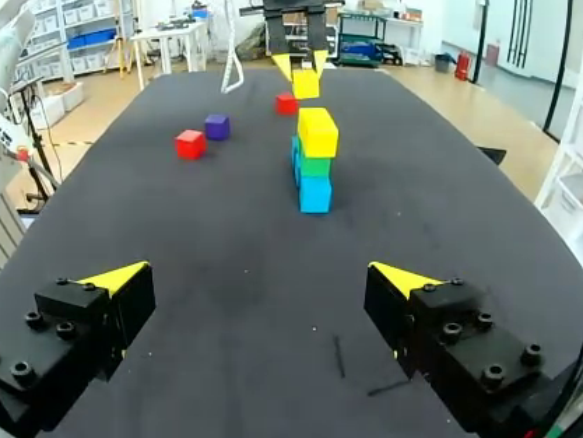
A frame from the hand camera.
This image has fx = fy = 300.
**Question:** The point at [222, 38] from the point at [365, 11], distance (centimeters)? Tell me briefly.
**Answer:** The real-world distance between the point at [222, 38] and the point at [365, 11] is approximately 228 cm.

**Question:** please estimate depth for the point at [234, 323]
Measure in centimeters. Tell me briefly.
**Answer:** From the viewpoint of this photo, the point at [234, 323] is 22 cm away.

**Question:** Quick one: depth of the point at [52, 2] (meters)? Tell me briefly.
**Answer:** From the viewpoint of this photo, the point at [52, 2] is 2.47 m away.

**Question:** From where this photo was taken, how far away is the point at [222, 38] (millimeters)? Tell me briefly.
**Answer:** The camera is separated from the point at [222, 38] by 3608 mm.

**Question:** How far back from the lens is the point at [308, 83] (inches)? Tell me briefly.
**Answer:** Relative to the camera, the point at [308, 83] sits at a depth of 13 in.

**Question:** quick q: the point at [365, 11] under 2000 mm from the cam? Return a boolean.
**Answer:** false

